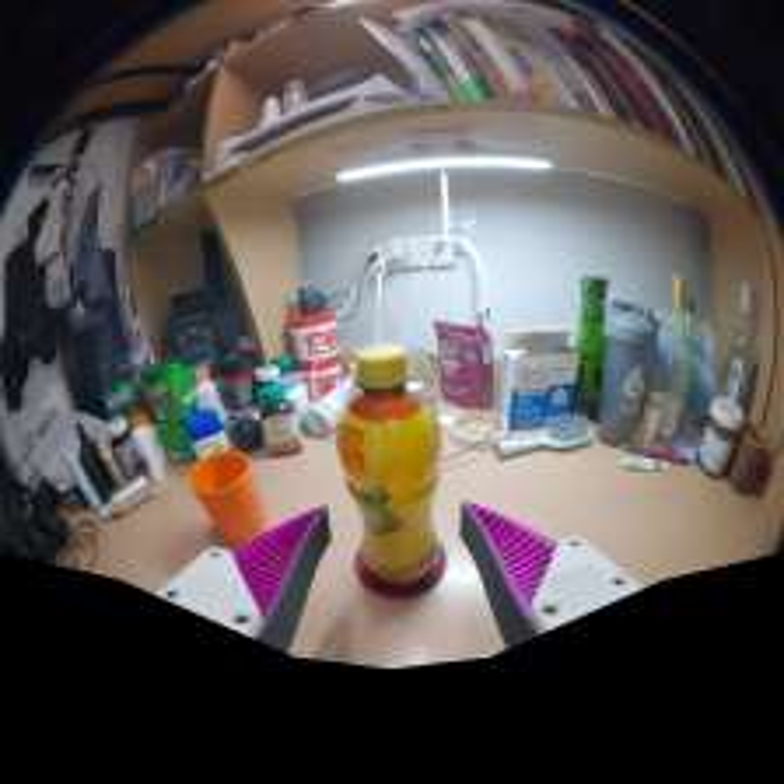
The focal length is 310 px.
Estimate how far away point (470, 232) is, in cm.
57.6
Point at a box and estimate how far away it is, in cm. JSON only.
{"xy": [540, 365], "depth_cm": 42.8}
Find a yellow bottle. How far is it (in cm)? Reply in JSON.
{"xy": [386, 439], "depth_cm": 15.1}
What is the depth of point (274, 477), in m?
0.407
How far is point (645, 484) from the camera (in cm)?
29.2
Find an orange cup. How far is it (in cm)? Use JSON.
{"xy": [236, 512], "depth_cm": 25.8}
